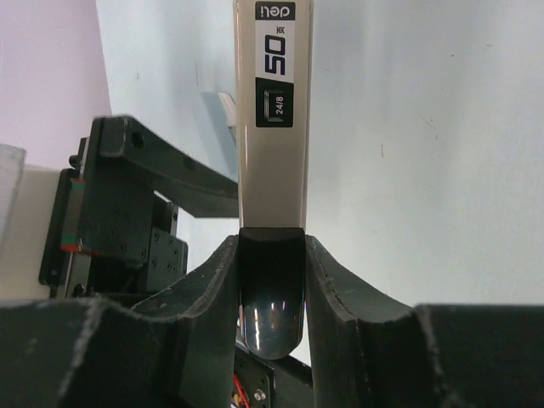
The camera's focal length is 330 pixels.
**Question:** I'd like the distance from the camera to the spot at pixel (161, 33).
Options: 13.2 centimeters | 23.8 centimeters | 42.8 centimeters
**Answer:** 42.8 centimeters

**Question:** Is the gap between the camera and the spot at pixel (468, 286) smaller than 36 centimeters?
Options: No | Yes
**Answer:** Yes

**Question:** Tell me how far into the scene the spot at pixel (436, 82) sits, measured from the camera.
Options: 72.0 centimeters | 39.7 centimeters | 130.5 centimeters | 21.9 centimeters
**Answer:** 21.9 centimeters

